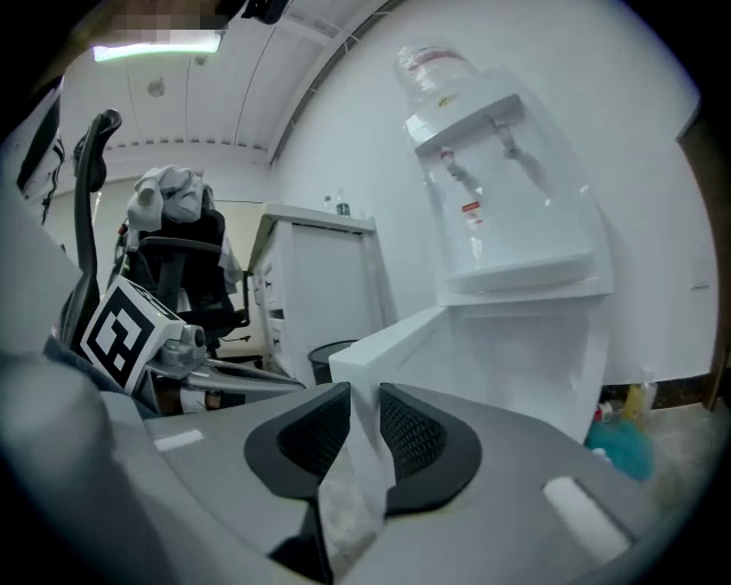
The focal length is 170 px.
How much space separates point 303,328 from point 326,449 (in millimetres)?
552

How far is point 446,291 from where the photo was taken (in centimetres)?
30.4

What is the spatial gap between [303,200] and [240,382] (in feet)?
5.518

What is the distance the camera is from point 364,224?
754 millimetres

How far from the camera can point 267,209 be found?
48.2 cm

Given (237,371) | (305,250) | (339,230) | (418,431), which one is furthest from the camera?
(339,230)

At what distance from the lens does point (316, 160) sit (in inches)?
46.50

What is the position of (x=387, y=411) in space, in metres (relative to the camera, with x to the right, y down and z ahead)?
(0.013, 0.070, 0.090)

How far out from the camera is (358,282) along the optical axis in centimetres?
78.2

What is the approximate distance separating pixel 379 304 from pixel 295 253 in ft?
1.472

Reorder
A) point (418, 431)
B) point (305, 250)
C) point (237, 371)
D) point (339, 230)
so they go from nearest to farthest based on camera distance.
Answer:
point (418, 431) < point (237, 371) < point (305, 250) < point (339, 230)

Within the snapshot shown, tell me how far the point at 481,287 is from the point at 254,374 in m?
0.331

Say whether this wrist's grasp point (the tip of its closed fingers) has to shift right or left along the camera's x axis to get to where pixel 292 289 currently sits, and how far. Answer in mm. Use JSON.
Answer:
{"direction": "left", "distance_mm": 245}

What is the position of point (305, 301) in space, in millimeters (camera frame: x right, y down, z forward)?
(-221, 28, 607)

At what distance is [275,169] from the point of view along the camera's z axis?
2052 millimetres

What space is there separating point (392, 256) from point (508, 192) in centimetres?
54.8

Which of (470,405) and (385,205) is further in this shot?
(385,205)

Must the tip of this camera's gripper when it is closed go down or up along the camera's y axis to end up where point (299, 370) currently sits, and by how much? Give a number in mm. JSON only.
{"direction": "down", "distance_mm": 219}

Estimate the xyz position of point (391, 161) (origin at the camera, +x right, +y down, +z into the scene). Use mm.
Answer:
(114, -604, 675)

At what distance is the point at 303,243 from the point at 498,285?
0.601 meters

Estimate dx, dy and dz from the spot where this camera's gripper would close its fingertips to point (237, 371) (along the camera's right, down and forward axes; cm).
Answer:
(-12.7, 2.8, 3.9)

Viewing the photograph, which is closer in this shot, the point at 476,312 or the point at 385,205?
the point at 476,312

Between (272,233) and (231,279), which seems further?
(231,279)

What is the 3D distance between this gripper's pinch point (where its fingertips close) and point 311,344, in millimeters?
561

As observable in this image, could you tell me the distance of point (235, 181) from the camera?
168.8 centimetres

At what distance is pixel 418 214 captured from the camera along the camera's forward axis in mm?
623

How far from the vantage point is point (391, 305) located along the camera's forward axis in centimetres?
78.9
